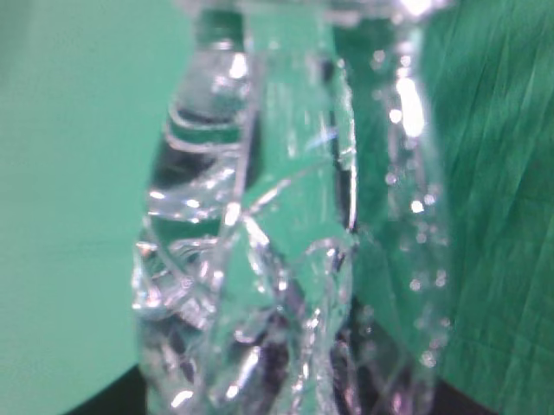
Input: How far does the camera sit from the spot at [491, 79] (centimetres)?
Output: 36.8 centimetres.
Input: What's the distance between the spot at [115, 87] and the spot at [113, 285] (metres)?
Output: 0.122 metres.
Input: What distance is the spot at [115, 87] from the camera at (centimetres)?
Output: 24.0 centimetres.
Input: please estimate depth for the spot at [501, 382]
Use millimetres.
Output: 355 millimetres.
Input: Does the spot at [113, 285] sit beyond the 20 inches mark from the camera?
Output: No.
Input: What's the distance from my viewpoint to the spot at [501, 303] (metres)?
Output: 0.360 metres.
